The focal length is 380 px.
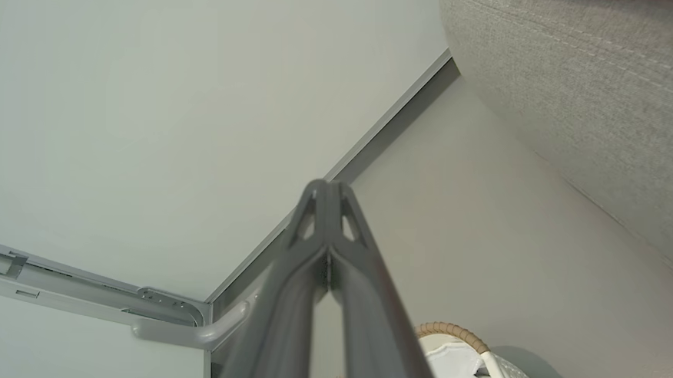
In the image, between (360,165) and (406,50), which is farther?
(360,165)

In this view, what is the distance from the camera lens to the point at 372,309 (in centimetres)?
6.8

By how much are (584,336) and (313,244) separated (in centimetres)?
46.4

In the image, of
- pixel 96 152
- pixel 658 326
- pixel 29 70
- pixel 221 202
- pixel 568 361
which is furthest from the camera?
pixel 221 202

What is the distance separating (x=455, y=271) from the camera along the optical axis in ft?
1.879

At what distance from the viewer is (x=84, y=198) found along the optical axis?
0.670 meters

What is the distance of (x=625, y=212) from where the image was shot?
0.258m

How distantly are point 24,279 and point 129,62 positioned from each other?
0.478 metres

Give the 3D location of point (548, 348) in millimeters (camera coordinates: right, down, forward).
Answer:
(239, 181, 449)

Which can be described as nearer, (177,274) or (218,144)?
(218,144)

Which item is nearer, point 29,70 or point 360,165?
point 29,70

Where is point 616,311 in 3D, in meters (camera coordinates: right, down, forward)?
(0.294, 0.129, 0.415)

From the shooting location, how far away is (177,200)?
724 millimetres

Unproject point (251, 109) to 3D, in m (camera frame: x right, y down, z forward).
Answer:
(-0.147, -0.139, 0.642)

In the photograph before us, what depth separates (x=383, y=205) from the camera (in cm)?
74.0

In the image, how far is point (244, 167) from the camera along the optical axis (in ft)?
2.350

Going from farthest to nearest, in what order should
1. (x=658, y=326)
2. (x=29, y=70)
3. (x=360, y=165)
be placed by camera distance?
(x=360, y=165) > (x=29, y=70) > (x=658, y=326)

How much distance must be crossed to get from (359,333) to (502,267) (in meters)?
0.513

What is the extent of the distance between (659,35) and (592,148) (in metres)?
0.077

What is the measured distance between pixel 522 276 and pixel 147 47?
61.3cm

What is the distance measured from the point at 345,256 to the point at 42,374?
746 millimetres

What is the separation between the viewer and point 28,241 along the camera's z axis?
0.693 m

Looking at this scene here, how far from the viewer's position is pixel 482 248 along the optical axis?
55.5cm
